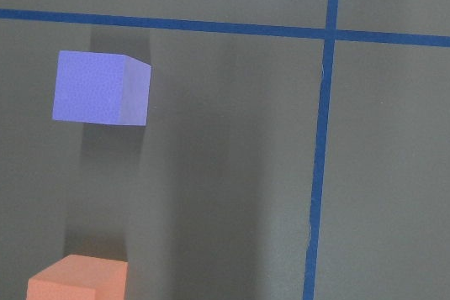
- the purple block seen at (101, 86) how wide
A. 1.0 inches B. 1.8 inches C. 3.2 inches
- C
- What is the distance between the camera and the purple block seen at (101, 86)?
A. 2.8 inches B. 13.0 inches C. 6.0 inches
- B
